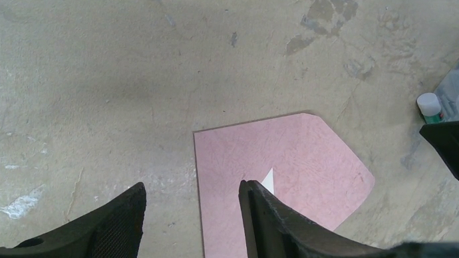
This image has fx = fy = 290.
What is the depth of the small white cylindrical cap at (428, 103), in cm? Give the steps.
Physical span: about 2.9 cm
Endpoints: (425, 93), (432, 115)
Span in pixels = sqrt((432 - 425)^2 + (115 - 93)^2) = 23 px
Depth = focal length * physical span / span in pixels = 290 * 2.9 / 23 = 36.6 cm
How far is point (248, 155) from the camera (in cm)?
25.5
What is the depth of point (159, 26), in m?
0.199
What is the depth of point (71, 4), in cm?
17.4
